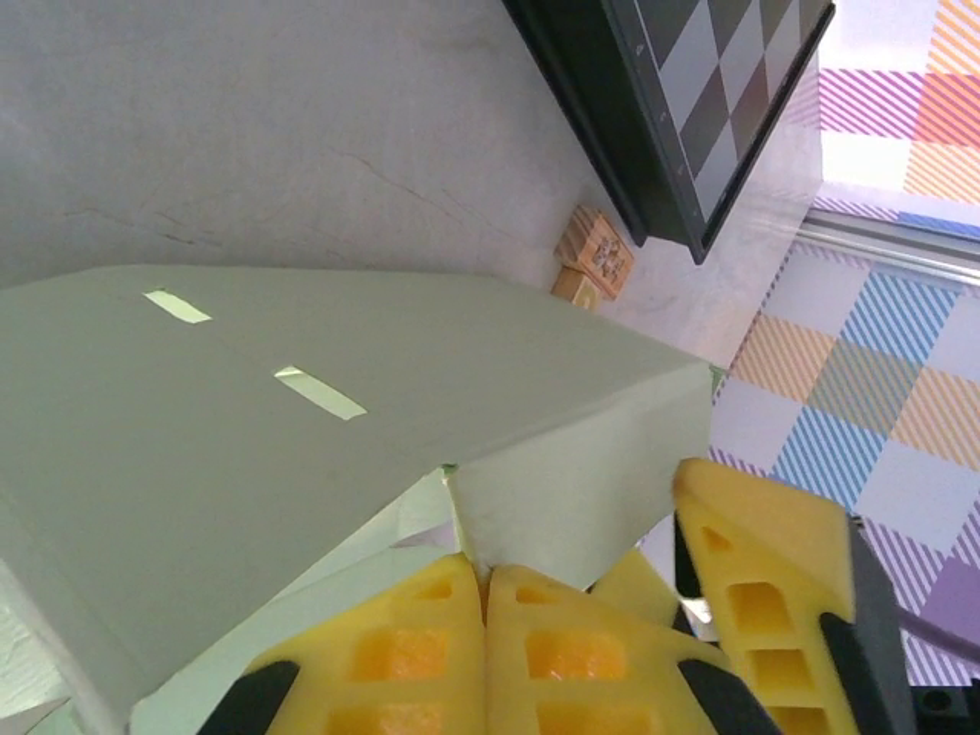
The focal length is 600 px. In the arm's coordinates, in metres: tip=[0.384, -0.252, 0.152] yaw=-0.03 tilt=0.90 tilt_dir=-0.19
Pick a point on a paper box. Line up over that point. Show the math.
Paper box: at (209, 424)
Spot straight below the gripper: (109, 338)
Offset right in the picture ≈ -0.013 m (measured parallel to the ground, though from here the point appears right of the landing spot)
Offset up in the picture ≈ 0.018 m (measured parallel to the ground, though from here the point appears below the landing spot)
Picture right, in the arm's axes = (cos(yaw), sin(yaw)) = (cos(-0.03), sin(-0.03)) = (1.000, -0.030)
Picture up, in the arm's axes = (-sin(yaw), cos(yaw)) = (0.030, 1.000)
Move = offset right * picture right + offset up * picture up = -0.013 * (1.000, -0.030) + 0.018 * (0.030, 1.000) = (-0.012, 0.018) m
Target = tip + move = (0.384, -0.252) + (-0.012, 0.018) = (0.372, -0.234) m
Length of the move = sqrt((-0.012)^2 + 0.018^2) = 0.022 m
Lined up before the move (within 0.02 m)? 0.022 >= 0.02, so no
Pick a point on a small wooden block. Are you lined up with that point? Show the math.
Small wooden block: at (590, 248)
Spot straight below the gripper: (109, 338)
Offset right in the picture ≈ 0.215 m
Offset up in the picture ≈ -0.037 m (measured parallel to the ground, though from here the point appears above the landing spot)
Picture right, in the arm's axes = (cos(yaw), sin(yaw)) = (cos(-0.03), sin(-0.03)) = (1.000, -0.030)
Picture up, in the arm's axes = (-sin(yaw), cos(yaw)) = (0.030, 1.000)
Move = offset right * picture right + offset up * picture up = 0.215 * (1.000, -0.030) + (-0.037) * (0.030, 1.000) = (0.214, -0.043) m
Target = tip + move = (0.384, -0.252) + (0.214, -0.043) = (0.598, -0.295) m
Length of the move = sqrt(0.214^2 + (-0.043)^2) = 0.218 m
Lined up (within 0.02 m)? 0.218 >= 0.02, so no
